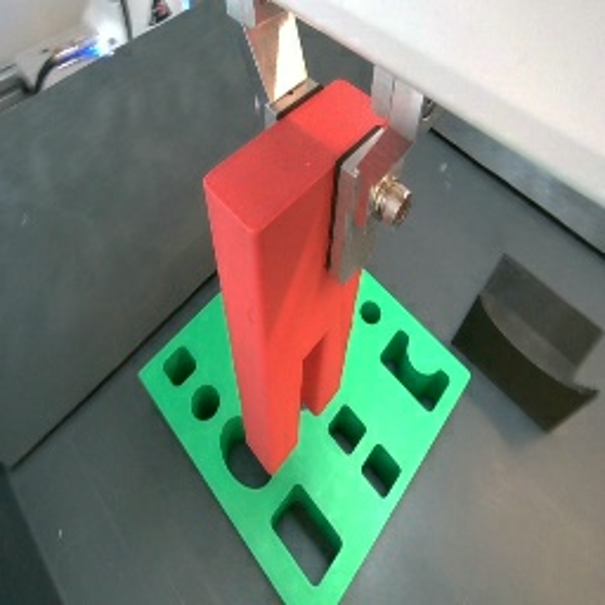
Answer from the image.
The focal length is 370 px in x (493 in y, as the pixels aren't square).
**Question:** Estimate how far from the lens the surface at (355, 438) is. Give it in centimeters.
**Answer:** 35.9 cm.

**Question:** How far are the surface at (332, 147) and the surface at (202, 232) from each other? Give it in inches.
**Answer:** Straight line: 13.5 in.

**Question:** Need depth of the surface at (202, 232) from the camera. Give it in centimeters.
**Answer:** That's 43.8 cm.

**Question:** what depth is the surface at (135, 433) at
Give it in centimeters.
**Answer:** Roughly 37.4 cm.

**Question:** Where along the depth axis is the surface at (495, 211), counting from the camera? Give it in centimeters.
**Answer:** Somewhere near 51.8 cm.

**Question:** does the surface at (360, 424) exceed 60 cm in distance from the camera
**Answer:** No.

